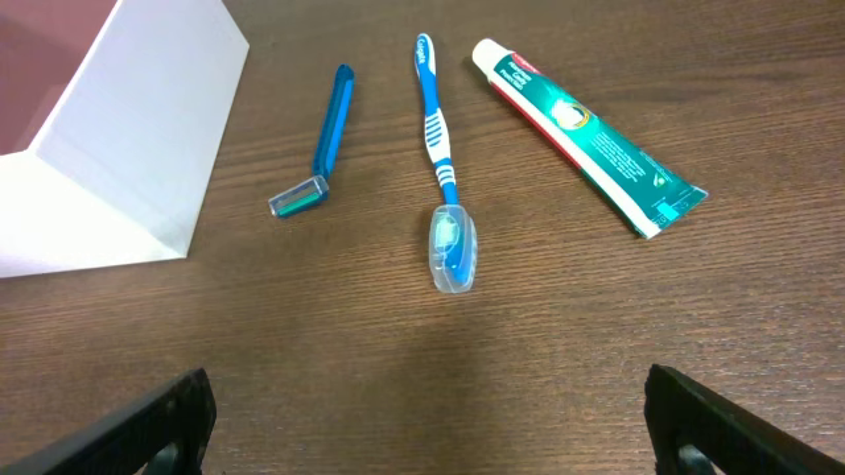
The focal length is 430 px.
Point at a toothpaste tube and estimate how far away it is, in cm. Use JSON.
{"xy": [650, 193], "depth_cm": 19.1}
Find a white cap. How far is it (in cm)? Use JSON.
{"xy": [489, 52], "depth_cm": 24.3}
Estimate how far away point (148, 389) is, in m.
0.206
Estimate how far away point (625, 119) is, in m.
0.227
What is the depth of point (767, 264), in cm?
17.5
